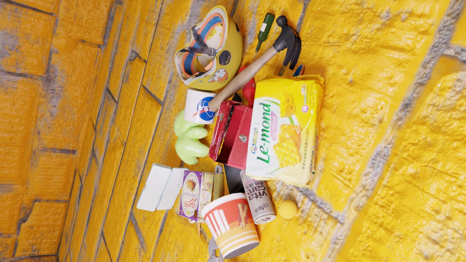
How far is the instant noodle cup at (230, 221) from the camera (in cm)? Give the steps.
Edge pixels: (219, 197), (246, 252)
Actual size ≈ 15.0 cm
Apparent size = √((246 − 219)² + (252 − 197)²) = 61 px
Focal length ≈ 330 px
Distance = focal length × actual size / apparent size = 330 × 15.0 / 61 = 81.1 cm
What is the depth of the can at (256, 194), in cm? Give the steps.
Edge pixels: (244, 170), (261, 224)
Actual size ≈ 13.5 cm
Apparent size = √((261 − 244)² + (224 − 170)²) = 57 px
Distance = focal length × actual size / apparent size = 330 × 13.5 / 57 = 78.2 cm
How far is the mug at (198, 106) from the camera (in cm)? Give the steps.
Edge pixels: (203, 90), (198, 123)
Actual size ≈ 9.8 cm
Apparent size = √((203 − 198)² + (123 − 90)²) = 33 px
Distance = focal length × actual size / apparent size = 330 × 9.8 / 33 = 98.0 cm
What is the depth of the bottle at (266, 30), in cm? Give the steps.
Edge pixels: (271, 13), (256, 52)
Actual size ≈ 11.1 cm
Apparent size = √((271 − 256)² + (52 − 13)²) = 42 px
Distance = focal length × actual size / apparent size = 330 × 11.1 / 42 = 87.2 cm
